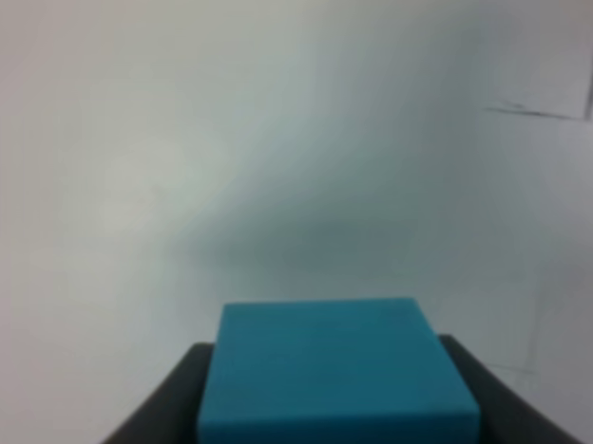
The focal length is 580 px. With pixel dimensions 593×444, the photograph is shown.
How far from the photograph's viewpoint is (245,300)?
0.655ft

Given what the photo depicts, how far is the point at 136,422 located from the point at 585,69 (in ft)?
0.563

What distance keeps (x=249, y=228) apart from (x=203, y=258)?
0.061 feet

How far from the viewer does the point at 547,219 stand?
0.196m

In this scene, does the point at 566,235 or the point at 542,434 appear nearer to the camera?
the point at 542,434

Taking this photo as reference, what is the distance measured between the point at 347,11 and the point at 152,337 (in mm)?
126

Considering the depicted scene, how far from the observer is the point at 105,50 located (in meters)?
0.184

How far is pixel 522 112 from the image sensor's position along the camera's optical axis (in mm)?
190

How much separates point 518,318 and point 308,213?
8.1cm

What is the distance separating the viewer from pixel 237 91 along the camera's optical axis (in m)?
0.187

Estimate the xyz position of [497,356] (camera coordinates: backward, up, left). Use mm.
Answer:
(-203, -47, -70)

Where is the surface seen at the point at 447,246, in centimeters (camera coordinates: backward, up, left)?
(-19.7, -0.8, -5.1)

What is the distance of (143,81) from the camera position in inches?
7.33

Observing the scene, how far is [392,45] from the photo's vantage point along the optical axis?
7.31 inches

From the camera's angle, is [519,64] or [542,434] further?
[519,64]

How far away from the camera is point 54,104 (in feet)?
0.614

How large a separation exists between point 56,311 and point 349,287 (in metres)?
0.100

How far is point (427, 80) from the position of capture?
188mm

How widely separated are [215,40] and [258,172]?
4.4 centimetres

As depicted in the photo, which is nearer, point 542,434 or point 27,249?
point 542,434

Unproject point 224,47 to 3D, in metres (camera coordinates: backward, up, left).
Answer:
(-0.185, 0.055, 0.023)
